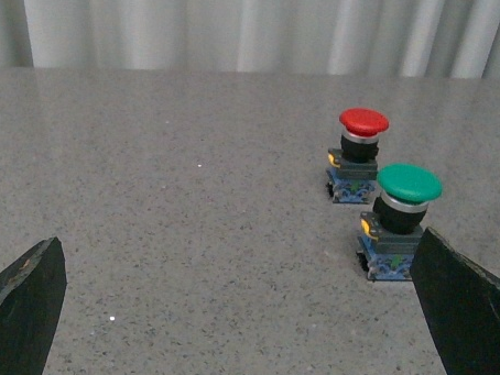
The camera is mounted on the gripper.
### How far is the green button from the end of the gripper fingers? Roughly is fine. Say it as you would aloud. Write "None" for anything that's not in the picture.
Twenty-two centimetres.

